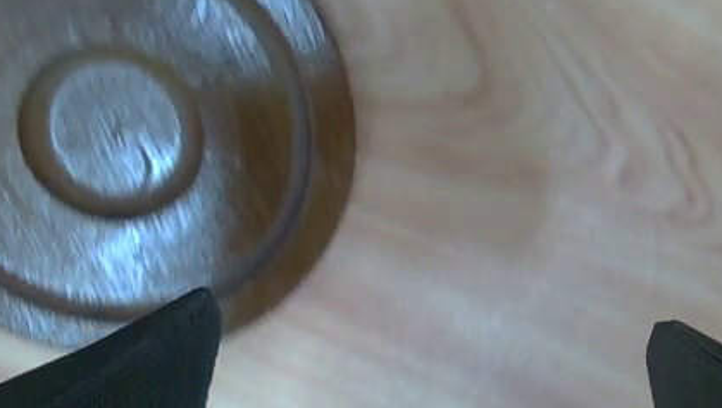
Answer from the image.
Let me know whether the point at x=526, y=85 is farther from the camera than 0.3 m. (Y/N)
N
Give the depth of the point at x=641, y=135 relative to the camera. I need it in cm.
18.4 cm
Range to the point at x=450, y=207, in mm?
189 mm
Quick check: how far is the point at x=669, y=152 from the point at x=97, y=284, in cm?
14.9 cm
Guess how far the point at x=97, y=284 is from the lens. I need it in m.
0.193 m
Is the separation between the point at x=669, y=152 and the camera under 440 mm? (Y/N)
Y
